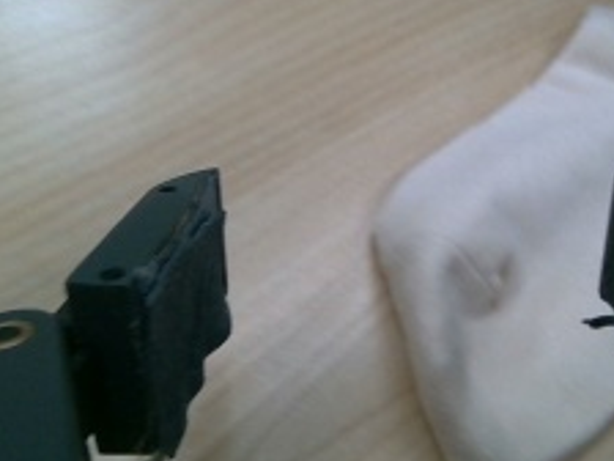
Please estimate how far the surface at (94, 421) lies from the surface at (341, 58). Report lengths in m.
0.138

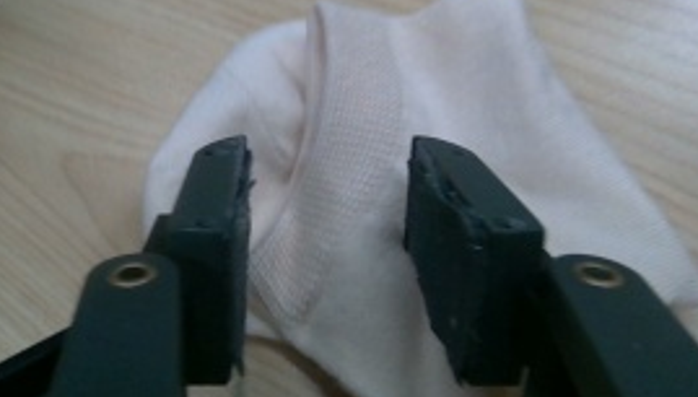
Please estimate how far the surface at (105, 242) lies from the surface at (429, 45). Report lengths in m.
0.085

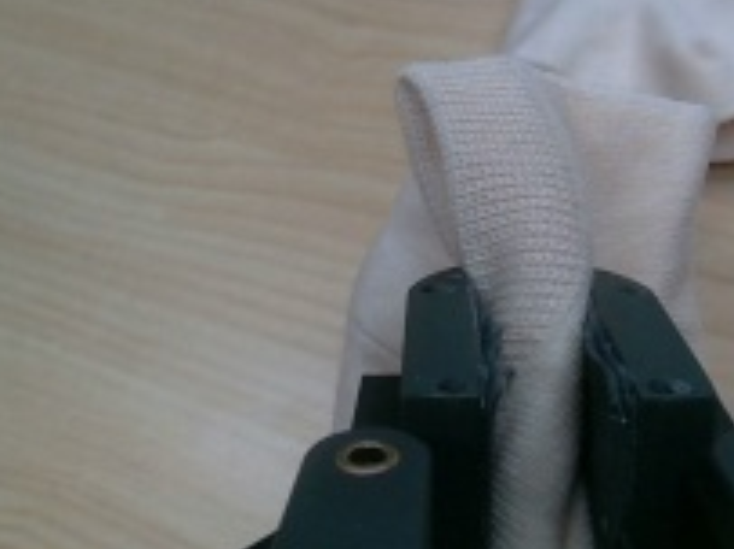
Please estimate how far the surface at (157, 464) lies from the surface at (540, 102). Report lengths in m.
0.113

